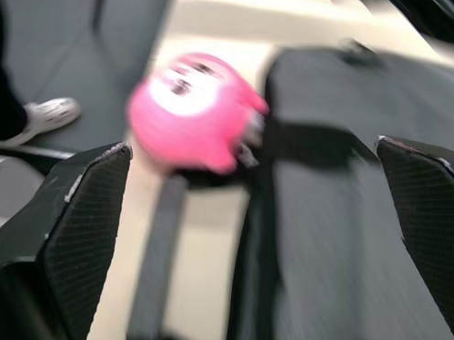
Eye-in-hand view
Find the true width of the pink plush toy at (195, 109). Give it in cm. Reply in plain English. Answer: I'd estimate 7.4 cm.
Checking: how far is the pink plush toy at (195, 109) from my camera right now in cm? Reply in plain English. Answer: Looks like 21.6 cm.
